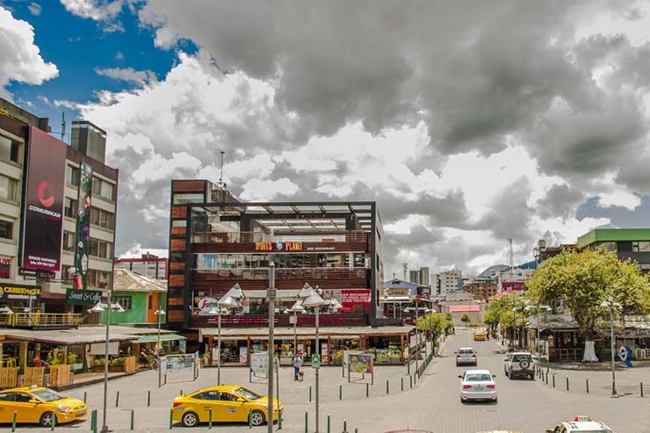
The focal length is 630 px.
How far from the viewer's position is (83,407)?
27547 millimetres

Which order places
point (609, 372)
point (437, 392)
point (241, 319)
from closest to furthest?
point (437, 392)
point (609, 372)
point (241, 319)

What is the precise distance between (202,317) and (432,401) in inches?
1637

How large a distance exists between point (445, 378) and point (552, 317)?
83.2 ft

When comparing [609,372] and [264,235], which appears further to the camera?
[264,235]

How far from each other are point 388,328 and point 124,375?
2368 centimetres

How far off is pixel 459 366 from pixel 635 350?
1735 centimetres

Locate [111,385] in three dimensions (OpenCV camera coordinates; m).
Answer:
(-14.20, 11.19, 41.88)

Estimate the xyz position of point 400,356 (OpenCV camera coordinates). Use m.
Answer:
(6.36, 11.82, 53.41)

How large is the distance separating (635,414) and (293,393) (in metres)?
17.5

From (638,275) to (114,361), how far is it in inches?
1778

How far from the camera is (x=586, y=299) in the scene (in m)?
52.1

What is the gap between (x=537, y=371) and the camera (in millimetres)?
47688

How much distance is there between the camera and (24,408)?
1027 inches

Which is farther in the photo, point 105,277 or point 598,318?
point 105,277

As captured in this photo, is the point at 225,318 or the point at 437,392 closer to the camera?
the point at 437,392

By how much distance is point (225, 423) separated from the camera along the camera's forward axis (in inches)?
1024

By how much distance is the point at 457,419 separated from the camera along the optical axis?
26.1 meters

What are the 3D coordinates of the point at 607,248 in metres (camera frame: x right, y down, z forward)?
(35.42, 4.08, 79.12)

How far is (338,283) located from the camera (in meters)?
66.2

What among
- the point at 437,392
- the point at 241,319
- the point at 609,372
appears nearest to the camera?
the point at 437,392

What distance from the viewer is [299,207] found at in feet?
230

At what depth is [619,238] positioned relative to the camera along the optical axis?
79.1 metres
